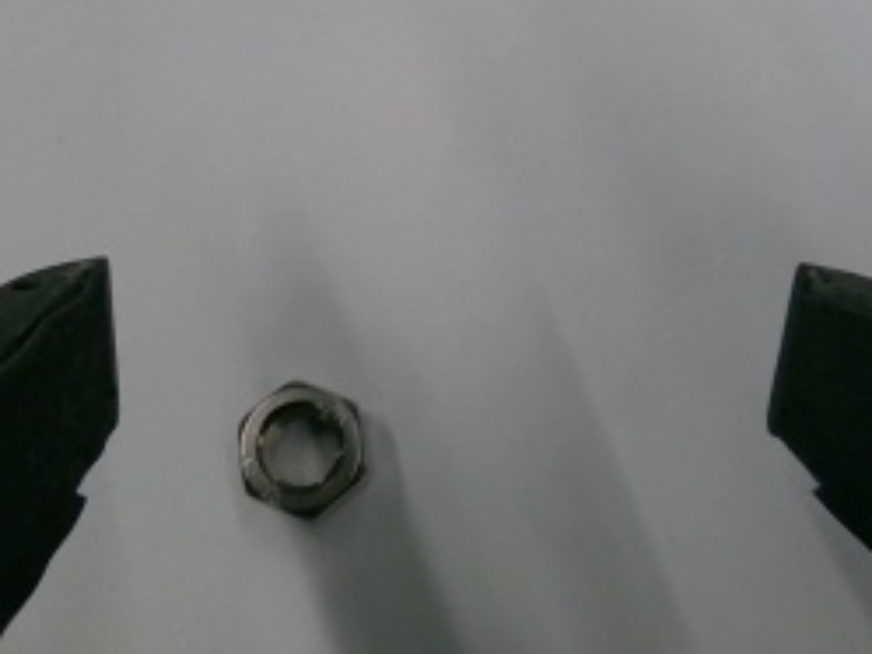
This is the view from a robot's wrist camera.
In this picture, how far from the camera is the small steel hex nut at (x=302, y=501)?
Estimated at 5 in.
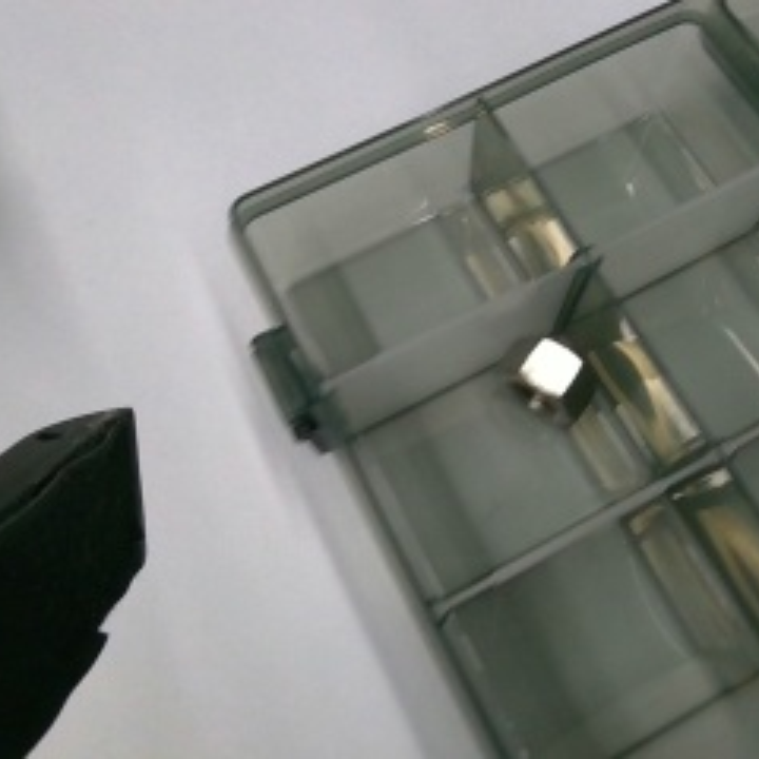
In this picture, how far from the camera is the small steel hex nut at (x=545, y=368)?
Estimated at 6 in.
